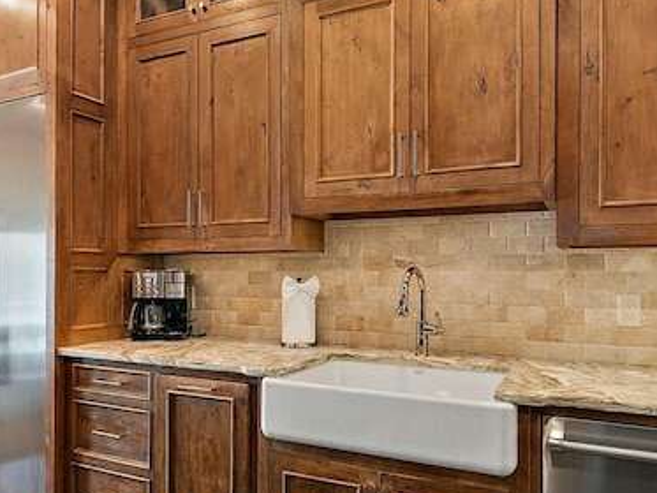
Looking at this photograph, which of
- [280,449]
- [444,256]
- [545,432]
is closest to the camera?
[545,432]

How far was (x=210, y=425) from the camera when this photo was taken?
229 centimetres

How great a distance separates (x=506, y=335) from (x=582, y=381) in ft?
1.83

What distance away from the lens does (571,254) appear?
88.8 inches

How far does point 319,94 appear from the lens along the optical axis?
8.12 feet

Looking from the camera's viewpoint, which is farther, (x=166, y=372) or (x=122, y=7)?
(x=122, y=7)

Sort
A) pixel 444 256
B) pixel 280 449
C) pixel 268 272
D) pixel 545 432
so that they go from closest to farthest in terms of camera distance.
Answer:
pixel 545 432, pixel 280 449, pixel 444 256, pixel 268 272

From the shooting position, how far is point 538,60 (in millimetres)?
2024

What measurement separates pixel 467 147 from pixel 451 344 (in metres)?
0.87

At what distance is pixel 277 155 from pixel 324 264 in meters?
0.58

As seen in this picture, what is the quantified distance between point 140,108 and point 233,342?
4.19 ft

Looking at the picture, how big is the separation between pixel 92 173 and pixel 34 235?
40 cm

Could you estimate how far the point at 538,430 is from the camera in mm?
1677

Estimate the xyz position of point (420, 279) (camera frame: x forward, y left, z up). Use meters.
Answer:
(2.47, -0.40, -0.14)

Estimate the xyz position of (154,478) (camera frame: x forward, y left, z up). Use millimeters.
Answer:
(2449, 736, -986)

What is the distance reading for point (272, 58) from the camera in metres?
2.62

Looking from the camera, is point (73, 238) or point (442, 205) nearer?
point (442, 205)

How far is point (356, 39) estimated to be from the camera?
239cm

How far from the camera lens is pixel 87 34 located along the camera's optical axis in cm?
295

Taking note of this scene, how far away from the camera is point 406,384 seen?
2341 millimetres

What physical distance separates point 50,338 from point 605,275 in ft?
8.04

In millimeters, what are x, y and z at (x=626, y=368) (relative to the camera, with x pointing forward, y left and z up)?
(2060, -1107, -455)

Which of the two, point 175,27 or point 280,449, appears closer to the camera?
point 280,449
